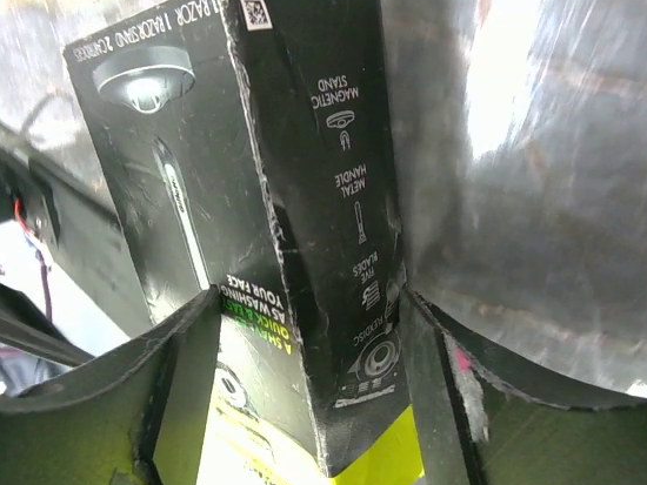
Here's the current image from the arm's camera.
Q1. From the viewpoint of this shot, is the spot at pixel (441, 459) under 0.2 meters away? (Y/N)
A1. Y.

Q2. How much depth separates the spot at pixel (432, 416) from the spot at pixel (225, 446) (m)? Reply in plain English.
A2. That's about 0.084 meters.

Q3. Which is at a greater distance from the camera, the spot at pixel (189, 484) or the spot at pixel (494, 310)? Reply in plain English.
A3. The spot at pixel (494, 310) is farther.

